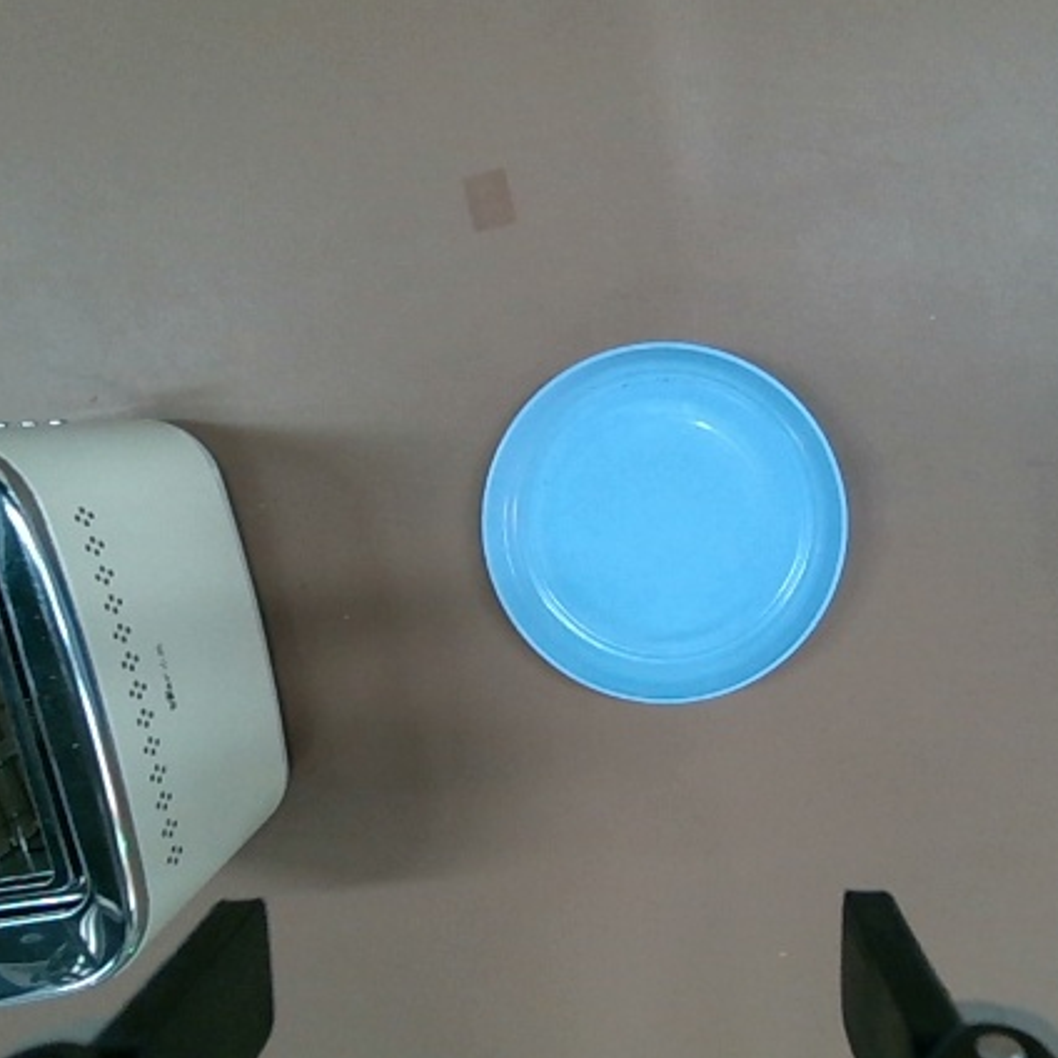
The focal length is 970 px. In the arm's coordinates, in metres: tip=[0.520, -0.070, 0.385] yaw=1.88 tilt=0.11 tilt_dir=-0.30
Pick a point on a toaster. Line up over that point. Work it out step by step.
Toaster: at (43, 577)
Where the gripper would land: (650, 536)
Error right in the picture ≈ -0.238 m
Error up in the picture ≈ 0.014 m, ignoring height (the point only appears below the landing spot because of the viewpoint)
Picture right, in the arm's axes = (cos(yaw), sin(yaw)) = (cos(1.88), sin(1.88)) = (-0.304, 0.953)
Picture up, in the arm's axes = (-sin(yaw), cos(yaw)) = (-0.953, -0.304)
Move = error right · picture right + error up · picture up = -0.238 · (-0.304, 0.953) + 0.014 · (-0.953, -0.304) = (0.059, -0.231) m
New position = tip + move = (0.520, -0.070) + (0.059, -0.231) = (0.579, -0.301) m
Distance to move = √(0.059² + (-0.231)²) = 0.238 m
Already lined up (within 0.02 m)? 0.238 ≥ 0.02, so no
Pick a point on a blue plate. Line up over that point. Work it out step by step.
Blue plate: at (662, 495)
Where the gripper would land: (650, 536)
Error right in the picture ≈ 0.006 m
Error up in the picture ≈ 0.023 m
Picture right, in the arm's axes = (cos(yaw), sin(yaw)) = (cos(1.88), sin(1.88)) = (-0.304, 0.953)
Picture up, in the arm's axes = (-sin(yaw), cos(yaw)) = (-0.953, -0.304)
Move = error right · picture right + error up · picture up = 0.006 · (-0.304, 0.953) + 0.023 · (-0.953, -0.304) = (-0.024, -0.001) m
New position = tip + move = (0.520, -0.070) + (-0.024, -0.001) = (0.496, -0.071) m
Distance to move = √((-0.024)² + (-0.001)²) = 0.024 m
Already lined up (within 0.02 m)? 0.024 ≥ 0.02, so no
